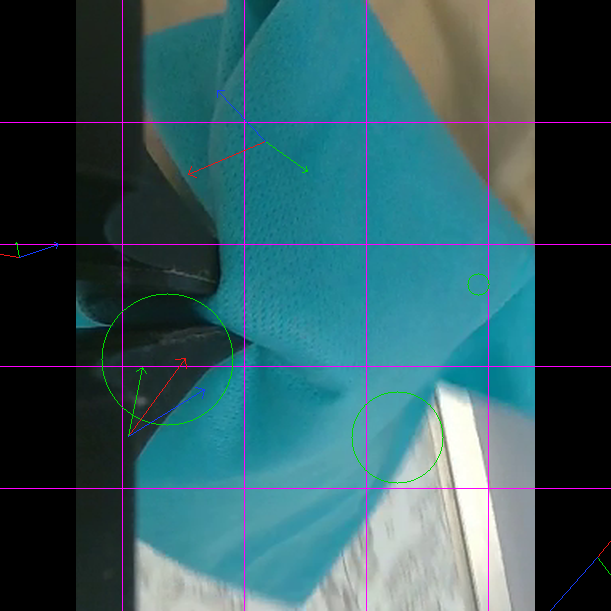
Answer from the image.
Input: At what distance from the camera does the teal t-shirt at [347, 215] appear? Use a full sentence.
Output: The teal t-shirt at [347, 215] appears at a camera distance of 124 mm.
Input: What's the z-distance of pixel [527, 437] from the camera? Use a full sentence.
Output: Pixel [527, 437] lies at roughly 305 mm from the camera.
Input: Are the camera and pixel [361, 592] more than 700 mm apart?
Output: nope
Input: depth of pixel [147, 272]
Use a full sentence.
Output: In camera coordinates, pixel [147, 272] has a depth of 86 mm.
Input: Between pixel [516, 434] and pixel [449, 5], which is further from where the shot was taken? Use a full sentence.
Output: Between pixel [449, 5] and pixel [516, 434], the greater distance from the camera belongs to pixel [516, 434].
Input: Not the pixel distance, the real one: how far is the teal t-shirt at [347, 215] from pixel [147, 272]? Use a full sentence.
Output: Going straight from the teal t-shirt at [347, 215] to pixel [147, 272] covers 50 mm.
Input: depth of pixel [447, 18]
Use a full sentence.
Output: Pixel [447, 18] appears at a camera distance of 244 mm.
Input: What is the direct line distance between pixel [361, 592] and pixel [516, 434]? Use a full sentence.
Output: The distance from pixel [361, 592] to pixel [516, 434] is 121 mm.
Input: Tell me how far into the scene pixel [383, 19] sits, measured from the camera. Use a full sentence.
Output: The photo places pixel [383, 19] at a depth of 248 mm.
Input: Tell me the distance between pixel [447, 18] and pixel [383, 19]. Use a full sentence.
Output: A string stretched from pixel [447, 18] to pixel [383, 19] would measure 25 mm.
